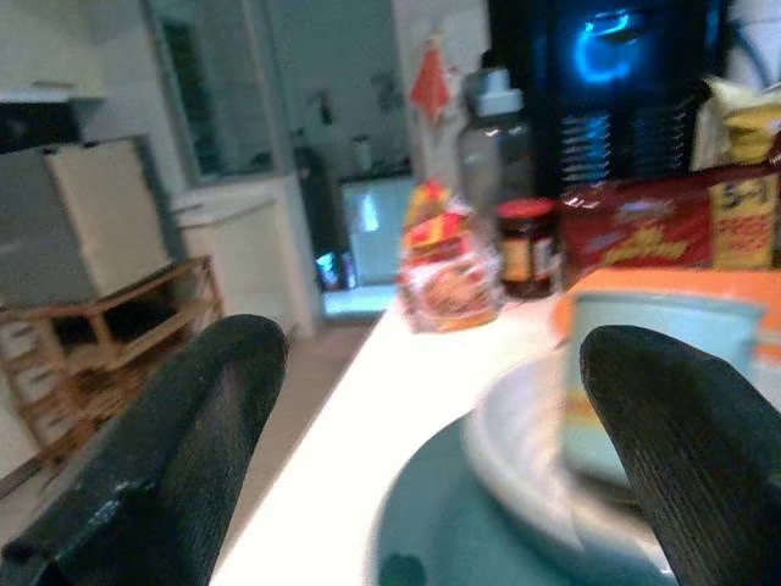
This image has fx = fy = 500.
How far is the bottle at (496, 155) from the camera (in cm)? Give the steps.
Actual size ≈ 8.5 cm
Edge pixels: (459, 157), (531, 154)
Size in pixels = √((531 - 459)² + (157 - 154)²) = 72 px
Depth = focal length × actual size / size in pixels = 500 × 8.5 / 72 = 59.0 cm
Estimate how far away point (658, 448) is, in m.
0.08
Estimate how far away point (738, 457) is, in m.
0.06
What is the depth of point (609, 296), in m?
0.22
